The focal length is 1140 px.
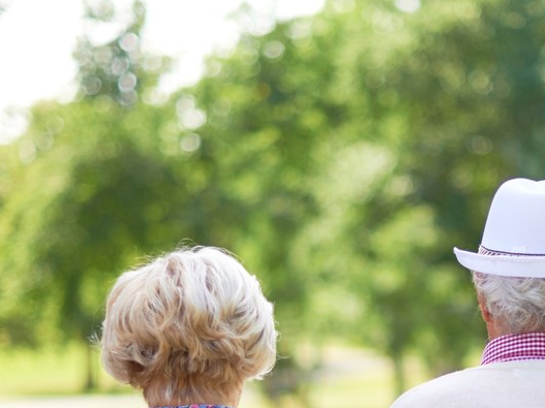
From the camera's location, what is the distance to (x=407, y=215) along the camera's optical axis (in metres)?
19.5

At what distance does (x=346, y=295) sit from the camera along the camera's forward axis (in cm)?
2055

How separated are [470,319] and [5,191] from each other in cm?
1671

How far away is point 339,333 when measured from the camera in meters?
21.3

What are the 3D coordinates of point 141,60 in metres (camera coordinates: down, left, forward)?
(-2.84, 2.58, 23.16)

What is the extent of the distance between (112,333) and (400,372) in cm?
2078

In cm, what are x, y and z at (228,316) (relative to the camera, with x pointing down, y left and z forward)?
(19, 7, 195)

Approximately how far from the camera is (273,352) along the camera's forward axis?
2.06m

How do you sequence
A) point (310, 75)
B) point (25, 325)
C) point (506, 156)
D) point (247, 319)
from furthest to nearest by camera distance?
point (25, 325) → point (310, 75) → point (506, 156) → point (247, 319)

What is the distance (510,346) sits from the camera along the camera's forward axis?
2.05 meters

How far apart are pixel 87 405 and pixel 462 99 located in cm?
1429

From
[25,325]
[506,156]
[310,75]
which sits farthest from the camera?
[25,325]

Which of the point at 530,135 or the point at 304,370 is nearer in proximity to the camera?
the point at 530,135

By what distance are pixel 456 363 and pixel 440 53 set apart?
562 centimetres

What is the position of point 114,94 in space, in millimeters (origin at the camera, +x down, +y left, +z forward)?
(-2152, 3096, 23085)

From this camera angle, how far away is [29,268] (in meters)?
20.6

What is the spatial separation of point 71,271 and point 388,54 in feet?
22.1

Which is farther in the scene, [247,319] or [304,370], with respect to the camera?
[304,370]

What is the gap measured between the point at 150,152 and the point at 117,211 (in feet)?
4.57

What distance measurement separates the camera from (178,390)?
197cm

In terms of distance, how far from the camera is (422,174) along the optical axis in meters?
19.7

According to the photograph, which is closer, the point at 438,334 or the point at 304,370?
the point at 438,334

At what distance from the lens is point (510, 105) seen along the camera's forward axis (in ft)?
62.2
